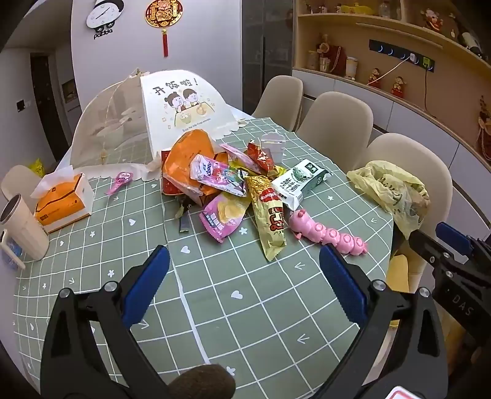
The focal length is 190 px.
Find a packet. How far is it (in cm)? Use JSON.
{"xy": [266, 204], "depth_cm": 29.3}
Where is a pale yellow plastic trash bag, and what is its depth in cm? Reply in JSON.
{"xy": [398, 191], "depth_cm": 31.5}
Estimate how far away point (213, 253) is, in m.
0.28
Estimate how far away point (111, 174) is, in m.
0.42
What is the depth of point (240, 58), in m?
1.71
